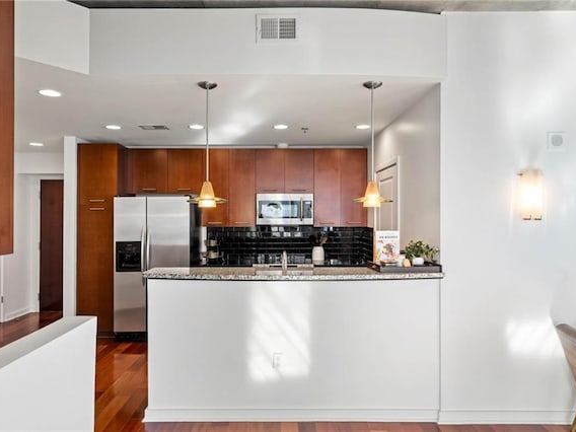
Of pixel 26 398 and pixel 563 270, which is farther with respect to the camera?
pixel 563 270

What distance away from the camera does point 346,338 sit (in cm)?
298

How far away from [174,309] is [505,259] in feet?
7.76

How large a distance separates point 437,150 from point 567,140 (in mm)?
903

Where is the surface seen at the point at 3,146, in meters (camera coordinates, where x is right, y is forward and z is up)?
(-0.80, 1.18, 0.20)

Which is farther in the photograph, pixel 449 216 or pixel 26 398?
pixel 449 216

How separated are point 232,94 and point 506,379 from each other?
287 centimetres

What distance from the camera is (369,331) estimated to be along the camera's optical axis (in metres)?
2.98

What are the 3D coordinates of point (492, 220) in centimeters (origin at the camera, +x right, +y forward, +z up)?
(144, 295, -3)

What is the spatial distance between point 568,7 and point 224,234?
14.4ft

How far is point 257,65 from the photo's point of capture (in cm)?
276

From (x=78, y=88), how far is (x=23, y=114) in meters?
1.16

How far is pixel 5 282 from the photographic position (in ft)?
19.2

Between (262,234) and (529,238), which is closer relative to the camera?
(529,238)

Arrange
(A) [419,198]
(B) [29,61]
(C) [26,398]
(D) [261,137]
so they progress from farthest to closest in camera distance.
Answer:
(D) [261,137] > (A) [419,198] > (B) [29,61] > (C) [26,398]

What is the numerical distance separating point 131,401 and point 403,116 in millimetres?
3317

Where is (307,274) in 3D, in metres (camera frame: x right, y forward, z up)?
(0.14, 2.95, -0.41)

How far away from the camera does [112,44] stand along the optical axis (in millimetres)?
2727

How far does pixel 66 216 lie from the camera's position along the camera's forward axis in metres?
4.99

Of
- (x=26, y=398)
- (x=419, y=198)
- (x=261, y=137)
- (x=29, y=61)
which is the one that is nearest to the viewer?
(x=26, y=398)

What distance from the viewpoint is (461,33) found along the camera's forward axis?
2.90 metres

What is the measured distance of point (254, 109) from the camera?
3639mm

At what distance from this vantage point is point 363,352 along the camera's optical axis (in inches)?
117
